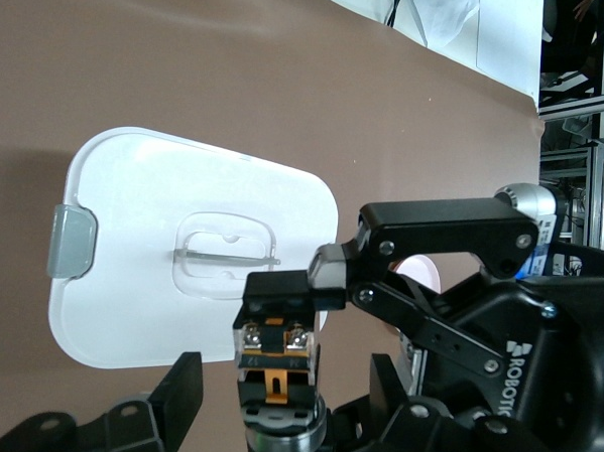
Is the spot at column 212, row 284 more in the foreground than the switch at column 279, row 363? no
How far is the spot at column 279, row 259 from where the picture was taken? approx. 0.48 m
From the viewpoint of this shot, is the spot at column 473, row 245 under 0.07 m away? no
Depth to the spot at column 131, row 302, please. approx. 0.38 m
